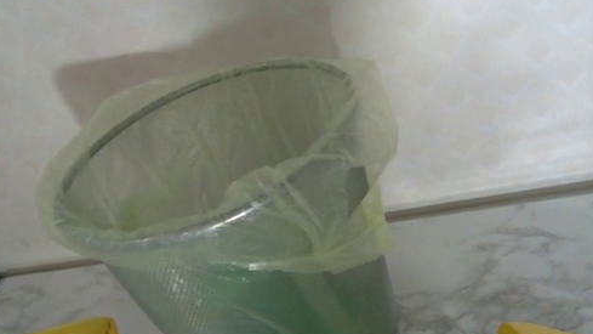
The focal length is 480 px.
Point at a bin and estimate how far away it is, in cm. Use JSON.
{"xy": [244, 267], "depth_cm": 31.2}
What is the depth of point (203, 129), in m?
0.521
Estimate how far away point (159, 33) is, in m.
0.560
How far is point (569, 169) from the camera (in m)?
0.613
